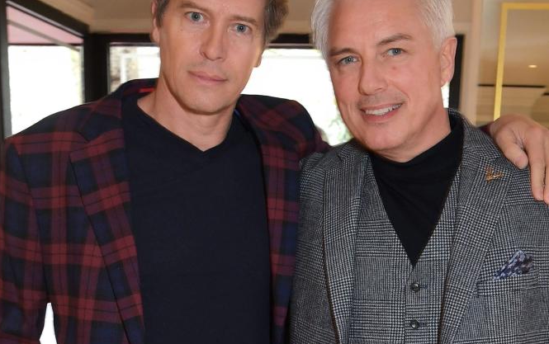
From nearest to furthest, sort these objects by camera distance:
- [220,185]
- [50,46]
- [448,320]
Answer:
[448,320] → [220,185] → [50,46]

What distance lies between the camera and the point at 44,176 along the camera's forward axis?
1.16 metres

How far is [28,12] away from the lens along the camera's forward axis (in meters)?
3.07

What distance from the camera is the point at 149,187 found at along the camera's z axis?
4.08 ft

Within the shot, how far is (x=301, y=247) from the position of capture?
1283 mm

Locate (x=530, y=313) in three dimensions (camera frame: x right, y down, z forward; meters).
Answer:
(0.54, 0.30, 1.03)

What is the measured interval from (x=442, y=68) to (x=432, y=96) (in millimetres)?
100

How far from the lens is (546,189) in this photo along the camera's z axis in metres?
1.03

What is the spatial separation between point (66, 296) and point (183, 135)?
18.5 inches

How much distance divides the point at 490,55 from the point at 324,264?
3.03 m

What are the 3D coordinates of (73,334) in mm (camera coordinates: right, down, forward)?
(-461, 372, 1170)

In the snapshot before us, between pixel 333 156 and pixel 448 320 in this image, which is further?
pixel 333 156

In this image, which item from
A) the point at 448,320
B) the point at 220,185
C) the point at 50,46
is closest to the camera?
the point at 448,320

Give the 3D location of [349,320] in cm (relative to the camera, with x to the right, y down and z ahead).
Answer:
(17, 33, 112)

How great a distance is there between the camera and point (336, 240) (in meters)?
1.16

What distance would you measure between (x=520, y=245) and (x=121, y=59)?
3.53 m

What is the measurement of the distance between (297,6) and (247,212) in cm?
264

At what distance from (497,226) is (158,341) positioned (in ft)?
2.70

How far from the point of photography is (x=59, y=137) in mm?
1190

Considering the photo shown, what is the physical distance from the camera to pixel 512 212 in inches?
41.7

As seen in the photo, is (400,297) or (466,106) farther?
(466,106)

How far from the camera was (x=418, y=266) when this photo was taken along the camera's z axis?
43.4 inches

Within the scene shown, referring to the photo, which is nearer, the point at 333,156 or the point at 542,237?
the point at 542,237
